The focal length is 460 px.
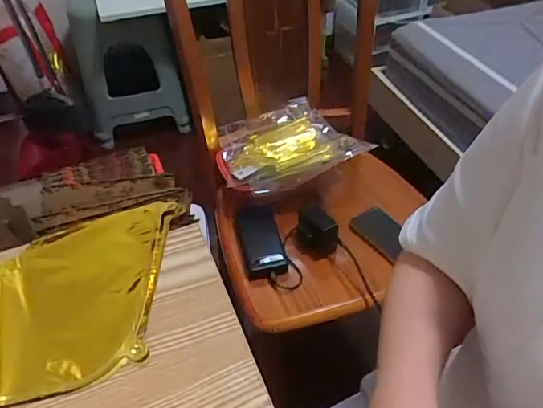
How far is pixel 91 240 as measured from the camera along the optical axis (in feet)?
1.431

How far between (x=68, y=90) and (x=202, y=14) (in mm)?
733

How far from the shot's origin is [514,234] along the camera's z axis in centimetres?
29.9

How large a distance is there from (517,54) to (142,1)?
1463 mm

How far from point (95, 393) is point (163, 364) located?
0.051 metres

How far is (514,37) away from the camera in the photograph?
1.742 metres

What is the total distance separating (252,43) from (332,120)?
27.9 centimetres

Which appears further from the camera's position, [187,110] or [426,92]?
[187,110]

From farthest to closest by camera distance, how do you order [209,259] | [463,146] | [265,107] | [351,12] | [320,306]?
[351,12]
[463,146]
[265,107]
[320,306]
[209,259]

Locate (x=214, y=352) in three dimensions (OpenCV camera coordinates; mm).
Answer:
(-44, 115, 357)

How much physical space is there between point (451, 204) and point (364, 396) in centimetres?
28.6

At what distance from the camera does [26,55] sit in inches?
62.20

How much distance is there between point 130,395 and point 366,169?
2.378ft

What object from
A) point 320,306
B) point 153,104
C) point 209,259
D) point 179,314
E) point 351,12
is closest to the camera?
point 179,314

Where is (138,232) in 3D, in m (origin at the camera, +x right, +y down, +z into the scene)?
(-0.128, 0.027, 0.442)

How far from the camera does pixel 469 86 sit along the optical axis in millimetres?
1482

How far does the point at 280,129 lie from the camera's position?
1023 mm

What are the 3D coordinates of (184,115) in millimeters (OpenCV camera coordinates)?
(-386, -393, 2031)

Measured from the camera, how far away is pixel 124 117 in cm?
190.6

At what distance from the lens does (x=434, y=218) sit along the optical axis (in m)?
0.385

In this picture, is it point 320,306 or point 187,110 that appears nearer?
point 320,306

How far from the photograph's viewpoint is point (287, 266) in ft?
2.705

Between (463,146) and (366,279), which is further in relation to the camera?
(463,146)
